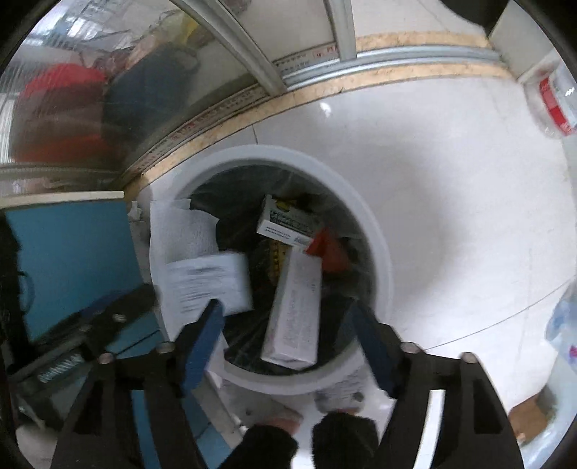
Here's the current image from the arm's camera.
(1) Camera distance of the metal door track at (x=365, y=62)?
Solution: 321mm
(2) Which is nearer in depth, the round white-rimmed waste bin at (x=375, y=231) or the glossy white tiled floor at (x=451, y=217)?
Solution: The round white-rimmed waste bin
(3) Does the smaller printed box at (x=285, y=224) or the long white carton at (x=294, y=310) sit farther from the camera?
Solution: The smaller printed box
(4) Which one is closer up, the surface at (x=139, y=217) or the surface at (x=466, y=292)?
Solution: The surface at (x=466, y=292)
(5) Depth reading at the surface at (x=280, y=408)?
Solution: 501mm
(6) camera to the surface at (x=197, y=158) distance pls
Solution: 464mm
(7) Given the surface at (x=417, y=102) and the surface at (x=199, y=202), return the one farther from the camera.
Solution: The surface at (x=417, y=102)
(8) In the actual world, the long white carton at (x=294, y=310) is how far from the metal door track at (x=365, y=62)?
Solution: 486mm
